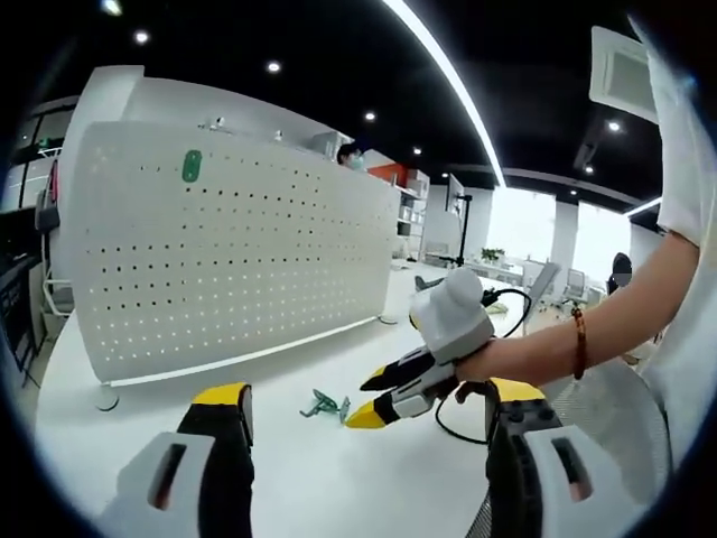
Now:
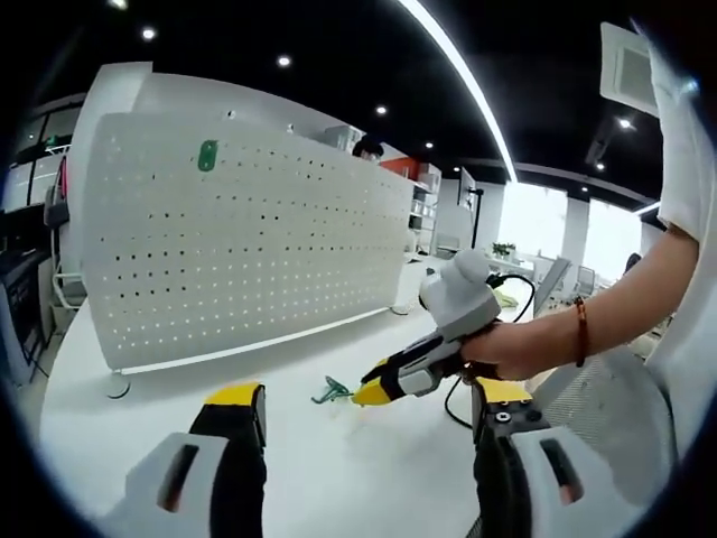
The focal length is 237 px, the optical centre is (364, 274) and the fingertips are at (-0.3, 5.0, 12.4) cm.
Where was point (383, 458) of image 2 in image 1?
[376, 470]
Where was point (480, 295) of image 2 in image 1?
[473, 318]
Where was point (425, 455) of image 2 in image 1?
[419, 465]
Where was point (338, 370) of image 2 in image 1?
[326, 383]
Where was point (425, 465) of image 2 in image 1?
[420, 475]
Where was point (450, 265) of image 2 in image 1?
[441, 289]
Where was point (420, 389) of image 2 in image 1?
[415, 412]
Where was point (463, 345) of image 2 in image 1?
[457, 367]
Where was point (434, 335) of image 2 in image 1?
[422, 349]
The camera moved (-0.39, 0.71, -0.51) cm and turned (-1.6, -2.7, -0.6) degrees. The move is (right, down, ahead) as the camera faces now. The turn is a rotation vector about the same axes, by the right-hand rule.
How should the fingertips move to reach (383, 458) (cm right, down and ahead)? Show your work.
In image 1: (376, 470)
Lens distortion: too large to triangulate
Estimated depth: about 20.5 cm
Right of the camera: about 2.1 cm
Down from the camera: about 20.6 cm
From the fingertips = (right, down, depth) - fingertips = (2.1, 20.6, 20.5) - (-0.3, 5.0, 12.4) = (2.4, 15.6, 8.1) cm
Between the fingers? no
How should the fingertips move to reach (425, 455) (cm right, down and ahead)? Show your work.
In image 1: (419, 465)
Lens distortion: too large to triangulate
Estimated depth: about 21.0 cm
Right of the camera: about 7.1 cm
Down from the camera: about 21.1 cm
From the fingertips = (right, down, depth) - fingertips = (7.1, 21.1, 21.0) - (-0.3, 5.0, 12.4) = (7.4, 16.1, 8.6) cm
Between the fingers? no
